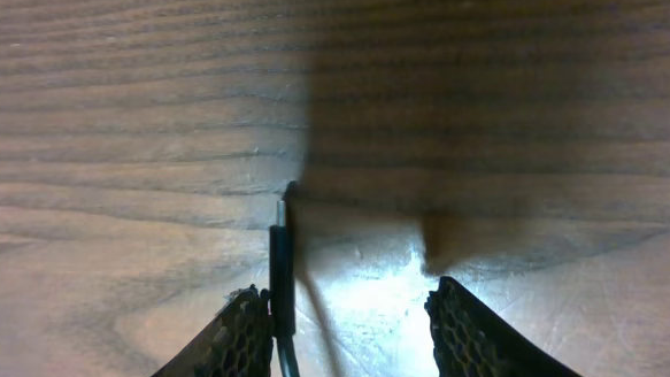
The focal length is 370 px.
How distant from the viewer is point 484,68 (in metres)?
0.09

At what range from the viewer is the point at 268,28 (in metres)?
0.09

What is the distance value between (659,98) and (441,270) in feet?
0.21

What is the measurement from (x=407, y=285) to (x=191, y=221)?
6.8 centimetres

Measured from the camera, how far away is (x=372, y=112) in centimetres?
9.4

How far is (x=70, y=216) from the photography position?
123 millimetres

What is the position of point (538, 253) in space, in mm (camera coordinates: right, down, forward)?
(54, 17, 98)

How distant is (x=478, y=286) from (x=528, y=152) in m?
0.04

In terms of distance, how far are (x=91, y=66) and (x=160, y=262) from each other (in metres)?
0.06

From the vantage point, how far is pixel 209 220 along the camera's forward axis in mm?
113

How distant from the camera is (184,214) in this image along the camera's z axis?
0.11m

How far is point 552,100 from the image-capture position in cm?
8.6

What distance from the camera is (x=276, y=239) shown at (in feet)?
0.36

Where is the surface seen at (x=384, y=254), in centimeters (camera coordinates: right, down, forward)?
(1.4, 1.9, 10.6)

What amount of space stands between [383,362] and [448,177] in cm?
6.4

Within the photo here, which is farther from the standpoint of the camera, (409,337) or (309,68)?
(409,337)

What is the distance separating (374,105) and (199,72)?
4.7 centimetres

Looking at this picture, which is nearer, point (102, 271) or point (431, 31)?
point (431, 31)

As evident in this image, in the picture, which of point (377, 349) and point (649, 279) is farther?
point (377, 349)

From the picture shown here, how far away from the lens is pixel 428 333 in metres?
0.11

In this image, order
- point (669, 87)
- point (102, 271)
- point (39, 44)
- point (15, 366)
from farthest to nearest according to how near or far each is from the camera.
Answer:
point (15, 366), point (102, 271), point (39, 44), point (669, 87)

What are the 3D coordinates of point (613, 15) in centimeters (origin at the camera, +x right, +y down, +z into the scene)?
(6.0, -3.7, 7.8)

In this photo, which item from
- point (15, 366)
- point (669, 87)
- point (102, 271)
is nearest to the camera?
point (669, 87)
